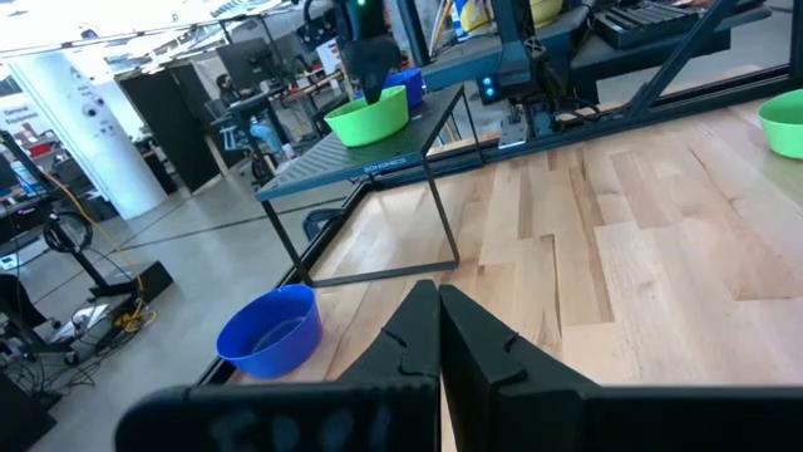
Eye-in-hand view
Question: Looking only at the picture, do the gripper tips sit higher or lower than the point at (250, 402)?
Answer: higher

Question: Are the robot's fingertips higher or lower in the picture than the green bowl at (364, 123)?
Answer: lower

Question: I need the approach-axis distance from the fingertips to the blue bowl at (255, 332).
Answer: approx. 326 mm

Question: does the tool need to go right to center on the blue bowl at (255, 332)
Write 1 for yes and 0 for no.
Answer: 0

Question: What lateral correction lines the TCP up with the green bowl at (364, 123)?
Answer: left 64 mm

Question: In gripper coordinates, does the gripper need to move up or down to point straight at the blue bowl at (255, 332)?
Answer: down

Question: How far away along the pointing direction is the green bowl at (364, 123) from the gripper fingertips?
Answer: approx. 441 mm

